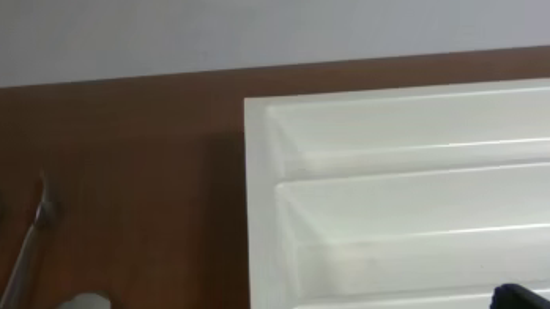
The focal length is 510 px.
Point x=462, y=234 is how far from the camera in cm? Round it. Number only.
36
Find the distance between point x=394, y=46 and point x=412, y=8. Answer in cm. Round it. Number only.
5
Does point x=412, y=8 or point x=505, y=294 sit farther from the camera?
point x=412, y=8
I want to know how far point x=224, y=185 is from the camera. Answer in cm. Round it. Number only.
42
For this image, determine the depth of point x=112, y=201. Answer in cm. Round it. Number only.
41
how far away is point x=150, y=177 from the camera in this shot
Answer in cm. Round it. Number only.
44
So how far away from us is point x=394, y=46 in this picture in cm? Round it. Number only.
63
